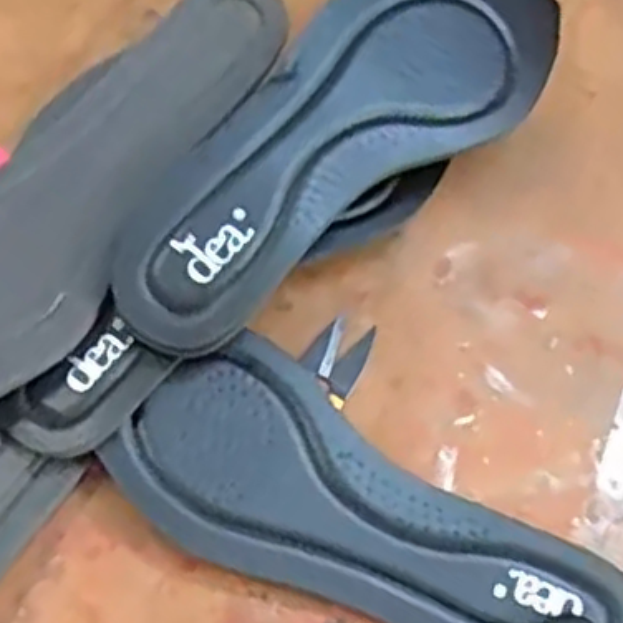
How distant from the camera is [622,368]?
1.343 feet

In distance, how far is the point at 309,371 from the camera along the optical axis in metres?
0.391

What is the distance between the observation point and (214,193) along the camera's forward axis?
1.205 feet

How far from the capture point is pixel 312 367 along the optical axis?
394 millimetres

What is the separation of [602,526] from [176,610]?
6.37 inches

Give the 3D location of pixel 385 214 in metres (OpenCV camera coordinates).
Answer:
(0.030, -0.040, 0.409)

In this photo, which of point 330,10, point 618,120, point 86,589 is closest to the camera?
point 86,589

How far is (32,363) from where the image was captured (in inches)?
13.95

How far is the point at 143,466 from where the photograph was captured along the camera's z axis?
1.189 ft

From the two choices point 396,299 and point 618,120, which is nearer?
point 396,299

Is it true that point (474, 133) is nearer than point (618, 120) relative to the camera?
Yes

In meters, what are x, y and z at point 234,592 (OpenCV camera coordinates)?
(-0.028, 0.101, 0.357)

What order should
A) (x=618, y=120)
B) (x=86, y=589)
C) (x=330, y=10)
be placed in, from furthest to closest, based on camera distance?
(x=618, y=120), (x=330, y=10), (x=86, y=589)

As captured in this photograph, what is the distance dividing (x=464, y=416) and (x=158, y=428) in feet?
0.397

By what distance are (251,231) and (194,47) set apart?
0.099 m

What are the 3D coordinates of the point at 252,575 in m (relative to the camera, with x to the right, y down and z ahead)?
(-0.021, 0.096, 0.360)

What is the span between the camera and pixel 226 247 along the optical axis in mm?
362

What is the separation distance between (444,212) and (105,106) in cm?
15.1

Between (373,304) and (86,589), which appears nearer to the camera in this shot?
(86,589)

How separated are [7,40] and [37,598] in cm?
25.8

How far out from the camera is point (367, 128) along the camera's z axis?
15.38 inches

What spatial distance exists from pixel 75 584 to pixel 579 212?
0.263m

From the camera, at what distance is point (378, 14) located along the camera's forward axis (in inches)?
16.05
